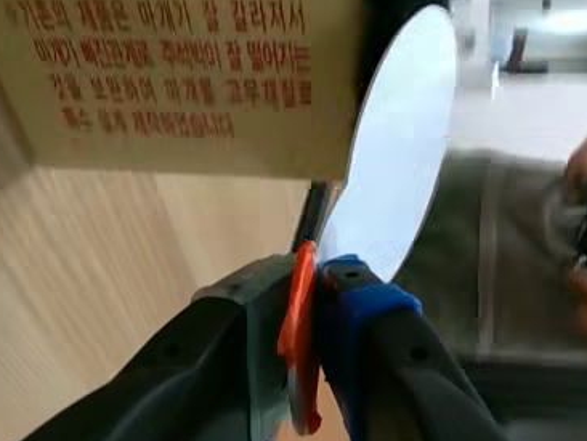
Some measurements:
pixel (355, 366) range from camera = 9 centimetres
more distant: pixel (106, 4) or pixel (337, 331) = pixel (106, 4)
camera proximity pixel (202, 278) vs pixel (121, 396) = pixel (121, 396)
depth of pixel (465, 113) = 234 centimetres
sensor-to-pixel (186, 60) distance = 15 centimetres
